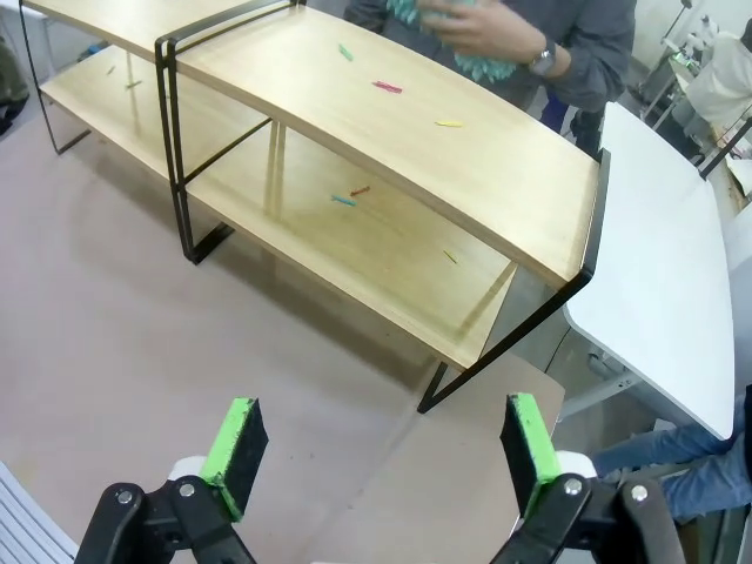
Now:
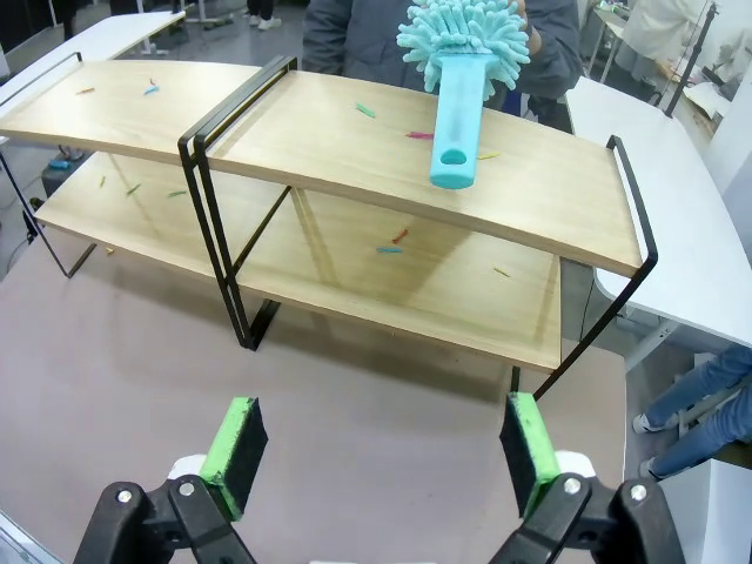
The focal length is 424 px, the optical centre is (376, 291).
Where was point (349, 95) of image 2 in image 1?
[341, 38]
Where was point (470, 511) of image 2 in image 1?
[346, 487]
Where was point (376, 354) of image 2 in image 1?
[309, 303]
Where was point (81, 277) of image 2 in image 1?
[69, 157]
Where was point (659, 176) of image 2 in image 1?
[670, 229]
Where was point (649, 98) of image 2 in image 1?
[691, 156]
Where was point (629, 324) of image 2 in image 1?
[601, 368]
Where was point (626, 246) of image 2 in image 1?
[564, 255]
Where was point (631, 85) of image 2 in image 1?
[680, 139]
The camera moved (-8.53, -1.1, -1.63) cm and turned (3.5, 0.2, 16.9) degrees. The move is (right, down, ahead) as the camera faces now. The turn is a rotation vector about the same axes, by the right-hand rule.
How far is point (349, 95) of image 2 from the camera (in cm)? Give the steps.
Same point in image 1: (341, 38)
Lens distortion: too large to triangulate
Estimated depth ≈ 42.3 cm
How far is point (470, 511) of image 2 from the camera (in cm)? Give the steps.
Same point in image 1: (346, 487)
Lens distortion: too large to triangulate
Estimated depth ≈ 49.9 cm
